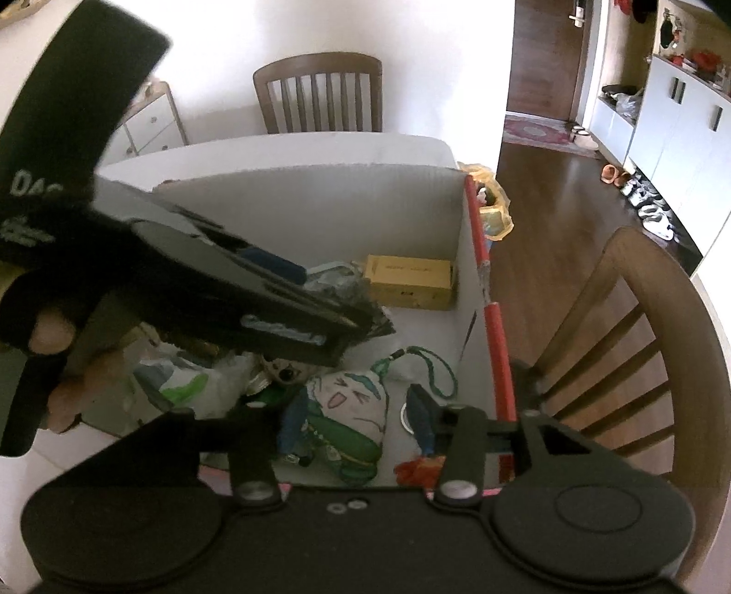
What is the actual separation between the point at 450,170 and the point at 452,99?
105.3cm

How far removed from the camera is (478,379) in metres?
0.170

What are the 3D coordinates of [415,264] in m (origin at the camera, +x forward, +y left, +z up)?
(0.274, -0.040, 0.026)

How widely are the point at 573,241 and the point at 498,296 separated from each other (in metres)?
0.597

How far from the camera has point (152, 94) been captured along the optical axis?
983 mm

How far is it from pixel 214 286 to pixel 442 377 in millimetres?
189

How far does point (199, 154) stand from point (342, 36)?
74.3 cm

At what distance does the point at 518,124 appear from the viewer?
2207 mm

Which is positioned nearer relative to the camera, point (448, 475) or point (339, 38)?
point (448, 475)

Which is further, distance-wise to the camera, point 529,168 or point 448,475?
point 529,168

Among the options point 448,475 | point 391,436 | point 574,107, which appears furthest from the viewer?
point 574,107

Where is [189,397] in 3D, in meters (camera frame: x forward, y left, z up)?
(0.177, 0.104, -0.059)

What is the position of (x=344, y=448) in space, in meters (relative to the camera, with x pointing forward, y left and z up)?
(0.181, 0.012, -0.086)

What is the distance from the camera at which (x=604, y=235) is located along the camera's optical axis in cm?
147.1

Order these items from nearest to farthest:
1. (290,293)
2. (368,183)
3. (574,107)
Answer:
1. (290,293)
2. (368,183)
3. (574,107)

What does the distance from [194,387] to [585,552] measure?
0.201 metres

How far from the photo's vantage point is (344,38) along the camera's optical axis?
0.908m

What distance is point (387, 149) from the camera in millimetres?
479

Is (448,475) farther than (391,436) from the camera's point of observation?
No

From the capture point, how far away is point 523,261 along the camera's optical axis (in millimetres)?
1373

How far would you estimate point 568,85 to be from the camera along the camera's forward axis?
2051mm

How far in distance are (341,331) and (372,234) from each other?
17.2cm

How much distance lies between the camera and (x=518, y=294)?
4.157 ft
